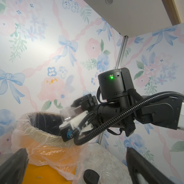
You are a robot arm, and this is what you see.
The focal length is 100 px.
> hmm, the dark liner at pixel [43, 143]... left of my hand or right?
left
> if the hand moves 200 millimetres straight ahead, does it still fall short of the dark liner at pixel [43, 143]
no
